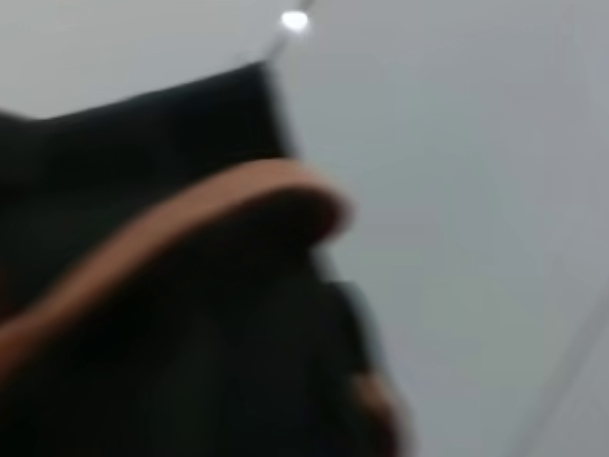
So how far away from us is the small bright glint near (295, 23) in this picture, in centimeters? Around 94 cm.
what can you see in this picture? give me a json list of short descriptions ["big blurry dark shape", "orange-brown finger-like shape", "small bright spot", "plain grey background"]
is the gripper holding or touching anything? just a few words too blurry to tell for sure
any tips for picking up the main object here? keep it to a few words get a sharper view first
